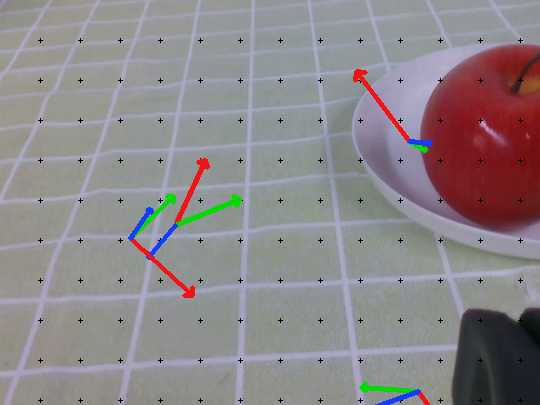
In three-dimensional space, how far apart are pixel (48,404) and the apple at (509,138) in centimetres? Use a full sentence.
The vector from pixel (48,404) to the apple at (509,138) has a length of 22cm.
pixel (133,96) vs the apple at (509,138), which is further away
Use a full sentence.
Comparing how far pixel (133,96) and the apple at (509,138) are from the camera, the farther is pixel (133,96).
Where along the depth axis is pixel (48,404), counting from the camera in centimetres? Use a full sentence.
In this image, the depth of pixel (48,404) is roughly 25cm.
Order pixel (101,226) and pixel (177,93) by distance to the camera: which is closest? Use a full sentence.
Of pixel (101,226) and pixel (177,93), the camera is closer to pixel (101,226).
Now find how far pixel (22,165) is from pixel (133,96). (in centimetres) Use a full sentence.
Pixel (22,165) lies at a distance from pixel (133,96) of about 9cm.
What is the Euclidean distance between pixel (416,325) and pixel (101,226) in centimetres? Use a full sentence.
The 3D distance between pixel (416,325) and pixel (101,226) comes to 17cm.
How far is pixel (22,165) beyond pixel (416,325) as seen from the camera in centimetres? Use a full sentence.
Measured from the camera, pixel (22,165) sits behind pixel (416,325) by 12cm.
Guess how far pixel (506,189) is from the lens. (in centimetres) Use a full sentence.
The picture puts pixel (506,189) at a depth of 27cm.
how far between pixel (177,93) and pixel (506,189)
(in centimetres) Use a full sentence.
As the crow flies, pixel (177,93) to pixel (506,189) is 25cm.
